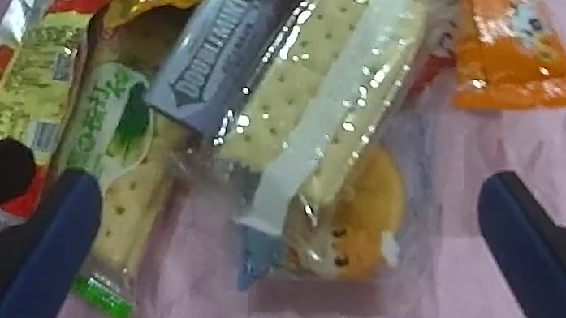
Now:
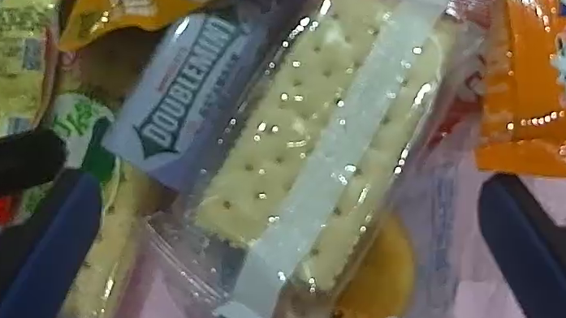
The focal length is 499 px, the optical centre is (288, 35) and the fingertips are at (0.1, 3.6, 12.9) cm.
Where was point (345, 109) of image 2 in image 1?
[342, 62]
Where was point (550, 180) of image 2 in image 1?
[516, 120]
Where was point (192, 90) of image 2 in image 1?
[216, 53]
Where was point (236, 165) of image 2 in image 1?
[253, 109]
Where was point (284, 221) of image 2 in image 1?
[293, 149]
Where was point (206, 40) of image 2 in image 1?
[226, 14]
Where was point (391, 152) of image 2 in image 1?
[380, 93]
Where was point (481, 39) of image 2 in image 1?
[450, 8]
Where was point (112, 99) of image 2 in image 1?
[147, 67]
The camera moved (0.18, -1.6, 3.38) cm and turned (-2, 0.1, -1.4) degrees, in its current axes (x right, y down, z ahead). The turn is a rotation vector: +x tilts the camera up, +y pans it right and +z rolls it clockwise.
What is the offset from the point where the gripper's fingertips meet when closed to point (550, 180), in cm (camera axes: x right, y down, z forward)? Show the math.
Match in image 1: (516, 120)
Lens distortion: too large to triangulate
Estimated depth ≈ 12.7 cm
Right of the camera ≈ 7.7 cm
Down from the camera ≈ 4.2 cm
From the fingertips = (right, down, depth) - fingertips = (7.7, 4.2, 12.7) - (0.1, 3.6, 12.9) = (7.6, 0.6, -0.2) cm
Between the fingers? no
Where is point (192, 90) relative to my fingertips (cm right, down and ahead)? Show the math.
Match in image 1: (216, 53)
Lens distortion: small
Corrected for the turn = (216, 53) rotated by (2, -0.1, 1.4) degrees = (215, 34)
Disparity in y = 34 - 90 = -56 px
Pixels from centre = 34 - 35 = -1 px
Depth = (focal length * move down - pixels from centre * move ahead) / disparity = (499 * (-1.6) - (-1) * 3.38) / (-56) = (-798.4 - (-3.38)) / (-56) = -795.02 / (-56) = 14.2 cm
Right of the camera = (x - centre x) * depth / focal length = (192 - 288) * 14.2 / 499 = -2.7 cm
Down from the camera = (y - centre y) * depth / focal length = (90 - 35) * 14.2 / 499 = 1.6 cm
From the fingertips = (right, down, depth) - fingertips = (-2.7, 1.6, 14.2) - (0.1, 3.6, 12.9) = (-2.8, -2.0, 1.3) cm
Between the fingers? no
